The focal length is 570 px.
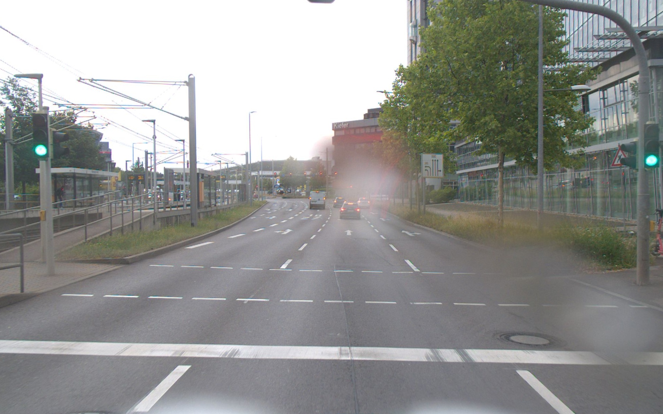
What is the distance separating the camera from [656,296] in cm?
983

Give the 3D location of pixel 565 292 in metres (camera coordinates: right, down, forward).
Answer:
(4.34, 1.51, 10.47)

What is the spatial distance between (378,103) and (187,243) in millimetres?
28519

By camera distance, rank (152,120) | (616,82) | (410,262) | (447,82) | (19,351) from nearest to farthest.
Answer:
(19,351) → (410,262) → (447,82) → (152,120) → (616,82)

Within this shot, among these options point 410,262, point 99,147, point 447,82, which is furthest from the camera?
point 99,147

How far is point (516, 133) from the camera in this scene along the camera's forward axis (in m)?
20.4

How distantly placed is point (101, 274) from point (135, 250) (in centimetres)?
370

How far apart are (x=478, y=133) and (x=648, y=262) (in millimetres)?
10708

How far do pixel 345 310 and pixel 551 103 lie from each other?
15.6 m

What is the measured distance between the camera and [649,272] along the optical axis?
12386 millimetres

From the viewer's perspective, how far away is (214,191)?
4759cm

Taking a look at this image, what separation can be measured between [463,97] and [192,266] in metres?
13.0

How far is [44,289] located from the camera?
31.4 feet

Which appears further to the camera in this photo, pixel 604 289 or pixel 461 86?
pixel 461 86

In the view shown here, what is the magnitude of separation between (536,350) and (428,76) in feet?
55.5

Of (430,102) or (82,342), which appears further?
(430,102)

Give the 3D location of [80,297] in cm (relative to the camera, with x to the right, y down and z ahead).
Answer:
(-398, 137, 906)

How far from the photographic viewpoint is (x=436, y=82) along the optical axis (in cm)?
2194

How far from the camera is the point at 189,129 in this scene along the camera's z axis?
28455 mm

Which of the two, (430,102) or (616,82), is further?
(616,82)

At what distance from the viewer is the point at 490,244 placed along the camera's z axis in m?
20.0

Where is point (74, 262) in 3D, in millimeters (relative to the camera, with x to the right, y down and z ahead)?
(-5979, 1219, 13272)

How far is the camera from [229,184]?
195ft
